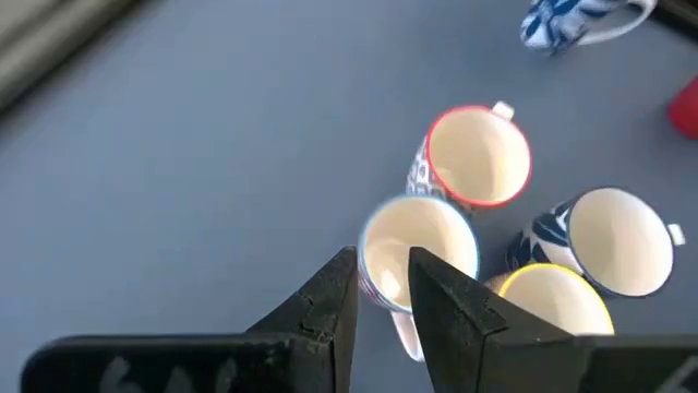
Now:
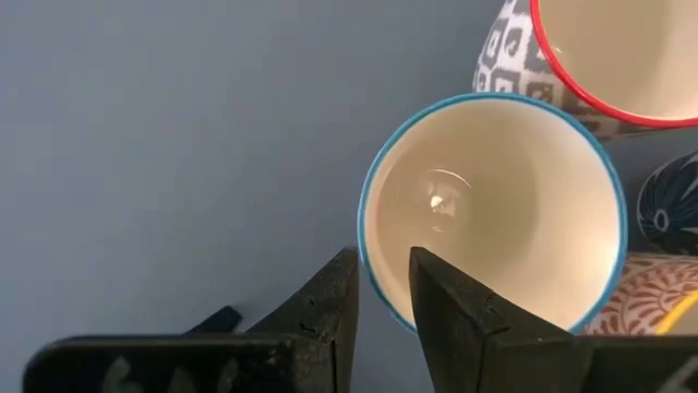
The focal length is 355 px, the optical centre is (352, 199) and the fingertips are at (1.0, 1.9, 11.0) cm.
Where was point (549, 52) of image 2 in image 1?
[436, 175]
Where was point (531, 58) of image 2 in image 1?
[430, 177]
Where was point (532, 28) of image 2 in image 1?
[428, 165]
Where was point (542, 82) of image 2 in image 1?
[436, 188]
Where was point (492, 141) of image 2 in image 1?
[416, 219]
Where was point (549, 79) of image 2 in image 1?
[439, 187]
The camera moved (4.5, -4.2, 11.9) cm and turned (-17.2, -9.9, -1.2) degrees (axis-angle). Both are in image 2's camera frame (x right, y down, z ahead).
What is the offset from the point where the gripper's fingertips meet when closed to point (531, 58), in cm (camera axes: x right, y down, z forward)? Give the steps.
In image 1: (430, 177)
Lens distortion: small
With the camera's turn undone = (430, 177) rotated by (17.2, 9.9, 1.2) degrees = (508, 62)
Disparity in x = 508 − 531 = -23 px
Pixels from centre = 508 − 352 = 156 px
Depth = (focal length × move right − pixels from centre × move ahead) / disparity = (355 × 4.5 − 156 × 11.9) / (-23) = (1597.5 − 1856.4) / (-23) = -258.9 / (-23) = 11.3 cm
Right of the camera ≈ 5.8 cm
Down from the camera ≈ -4.6 cm
From the fingertips = (right, down, depth) − fingertips = (5.8, -4.6, 11.3) − (1.0, 1.9, 11.0) = (4.8, -6.5, 0.3) cm
Between the fingers? no
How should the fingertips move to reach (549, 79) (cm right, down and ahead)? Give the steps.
In image 1: (439, 187)
Lens distortion: small
With the camera's turn undone = (439, 187) rotated by (17.2, 9.9, 1.2) degrees = (517, 74)
Disparity in x = 517 − 549 = -32 px
Pixels from centre = 517 − 352 = 165 px
Depth = (focal length × move right − pixels from centre × move ahead) / disparity = (355 × 4.5 − 165 × 11.9) / (-32) = (1597.5 − 1963.5) / (-32) = -366 / (-32) = 11.4 cm
Right of the camera = (x − centre x) × depth / focal length = (549 − 352) × 11.4 / 355 = 6.3 cm
Down from the camera = (y − centre y) × depth / focal length = (79 − 199) × 11.4 / 355 = -3.9 cm
From the fingertips = (right, down, depth) − fingertips = (6.3, -3.9, 11.4) − (1.0, 1.9, 11.0) = (5.3, -5.8, 0.4) cm
Between the fingers? no
